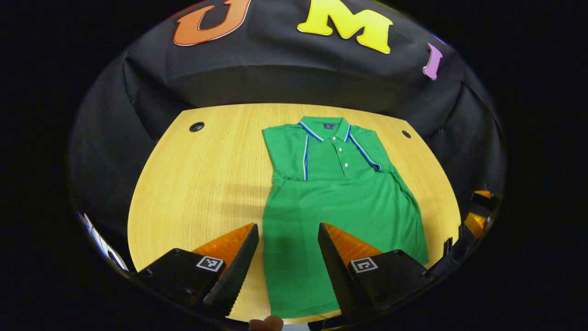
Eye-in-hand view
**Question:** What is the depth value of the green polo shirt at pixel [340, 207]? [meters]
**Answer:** 0.26m.

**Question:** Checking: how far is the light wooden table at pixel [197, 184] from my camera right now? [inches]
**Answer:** 10in.

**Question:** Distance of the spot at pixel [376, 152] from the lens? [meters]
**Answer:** 0.36m.

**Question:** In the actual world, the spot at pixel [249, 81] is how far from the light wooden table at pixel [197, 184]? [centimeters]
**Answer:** 39cm.

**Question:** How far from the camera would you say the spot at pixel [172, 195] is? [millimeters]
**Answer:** 237mm.

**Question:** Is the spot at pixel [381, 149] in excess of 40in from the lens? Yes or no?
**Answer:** No.

